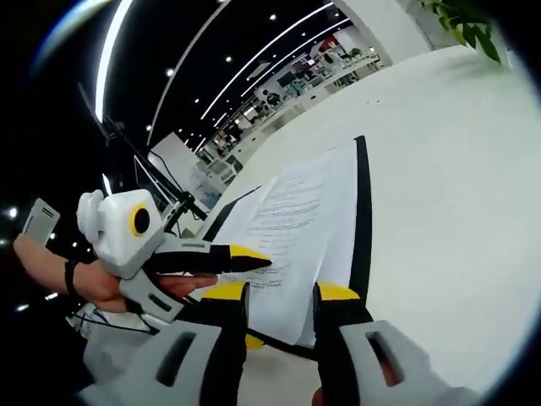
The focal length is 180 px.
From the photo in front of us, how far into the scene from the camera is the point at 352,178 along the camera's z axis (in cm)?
20.3

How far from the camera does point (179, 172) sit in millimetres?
4031

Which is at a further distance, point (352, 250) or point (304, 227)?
point (304, 227)

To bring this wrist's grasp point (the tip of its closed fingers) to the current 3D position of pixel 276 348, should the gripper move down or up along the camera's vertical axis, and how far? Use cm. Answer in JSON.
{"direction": "down", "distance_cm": 5.9}

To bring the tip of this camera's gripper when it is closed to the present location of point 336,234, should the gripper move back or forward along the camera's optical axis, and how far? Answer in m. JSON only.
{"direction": "forward", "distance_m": 0.033}

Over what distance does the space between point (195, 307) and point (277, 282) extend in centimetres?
10.7

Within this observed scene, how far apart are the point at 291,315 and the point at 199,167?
4004 mm

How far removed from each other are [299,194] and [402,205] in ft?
0.51

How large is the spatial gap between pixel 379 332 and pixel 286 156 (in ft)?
1.61

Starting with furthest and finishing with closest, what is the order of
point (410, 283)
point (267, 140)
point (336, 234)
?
point (267, 140), point (336, 234), point (410, 283)

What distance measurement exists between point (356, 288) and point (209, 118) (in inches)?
241.02

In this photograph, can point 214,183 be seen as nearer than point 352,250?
No

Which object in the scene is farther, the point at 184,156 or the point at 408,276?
the point at 184,156

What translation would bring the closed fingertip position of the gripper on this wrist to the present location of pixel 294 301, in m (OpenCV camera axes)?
(0.010, 0.017, 0.009)

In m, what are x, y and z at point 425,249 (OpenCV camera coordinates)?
(0.106, 0.030, 0.093)

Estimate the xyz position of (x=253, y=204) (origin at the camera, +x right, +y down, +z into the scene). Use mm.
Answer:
(-53, -7, 388)

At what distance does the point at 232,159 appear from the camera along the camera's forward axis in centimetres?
319.7

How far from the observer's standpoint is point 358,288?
0.370 feet

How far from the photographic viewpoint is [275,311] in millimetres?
140

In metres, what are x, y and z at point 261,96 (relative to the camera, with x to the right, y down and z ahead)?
(-0.507, -3.543, 4.935)

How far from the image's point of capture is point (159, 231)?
6.13 inches

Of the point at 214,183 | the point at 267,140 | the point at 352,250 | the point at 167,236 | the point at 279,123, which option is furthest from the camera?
the point at 214,183

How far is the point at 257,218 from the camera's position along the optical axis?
1.024 ft

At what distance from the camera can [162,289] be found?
0.12m

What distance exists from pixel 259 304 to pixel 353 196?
15.0 centimetres

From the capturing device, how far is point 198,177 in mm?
4010

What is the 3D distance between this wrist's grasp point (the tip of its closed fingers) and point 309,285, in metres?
0.03
